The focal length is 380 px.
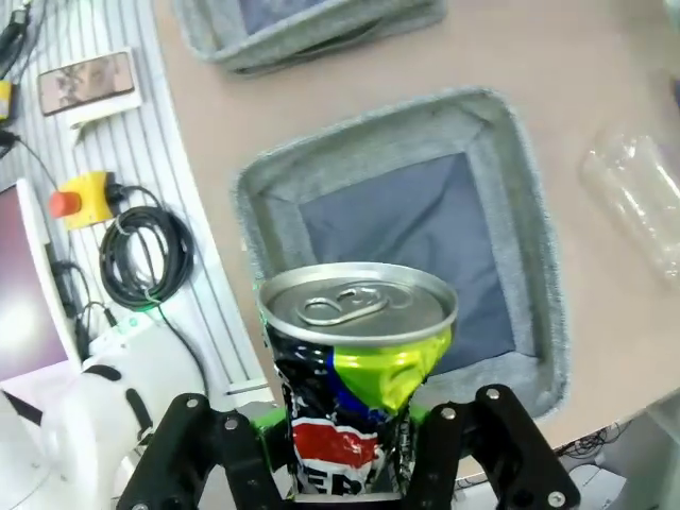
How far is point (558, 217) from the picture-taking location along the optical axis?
33.3 centimetres

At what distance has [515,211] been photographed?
1.035ft

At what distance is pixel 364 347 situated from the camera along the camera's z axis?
91mm

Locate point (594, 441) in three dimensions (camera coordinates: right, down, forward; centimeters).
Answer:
(111.8, 78.0, 129.7)

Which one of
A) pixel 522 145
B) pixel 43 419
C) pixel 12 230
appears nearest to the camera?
pixel 522 145

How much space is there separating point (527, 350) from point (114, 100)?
62.4 centimetres

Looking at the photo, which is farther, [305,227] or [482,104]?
[305,227]

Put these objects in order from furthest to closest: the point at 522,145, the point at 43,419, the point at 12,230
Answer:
the point at 12,230 > the point at 43,419 > the point at 522,145

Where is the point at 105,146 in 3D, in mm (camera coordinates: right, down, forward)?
(-371, -186, 508)

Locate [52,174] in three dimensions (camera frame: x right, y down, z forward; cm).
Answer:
(-50.4, -15.7, 52.6)

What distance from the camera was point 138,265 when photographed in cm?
52.0

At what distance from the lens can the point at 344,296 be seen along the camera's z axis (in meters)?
0.116

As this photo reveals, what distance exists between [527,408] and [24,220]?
2.484 feet

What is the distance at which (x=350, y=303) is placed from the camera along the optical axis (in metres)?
0.113

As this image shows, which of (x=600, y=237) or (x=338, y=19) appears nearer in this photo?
(x=338, y=19)

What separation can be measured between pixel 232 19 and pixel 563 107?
34.1 centimetres

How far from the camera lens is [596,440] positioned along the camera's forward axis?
51.01 inches

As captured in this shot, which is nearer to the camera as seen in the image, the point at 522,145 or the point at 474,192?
the point at 522,145

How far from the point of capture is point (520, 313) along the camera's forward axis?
34.2 cm

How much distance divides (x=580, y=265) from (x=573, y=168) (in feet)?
0.322

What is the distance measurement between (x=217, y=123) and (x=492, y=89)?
0.259 meters

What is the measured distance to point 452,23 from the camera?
308 mm

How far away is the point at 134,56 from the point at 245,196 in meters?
0.419
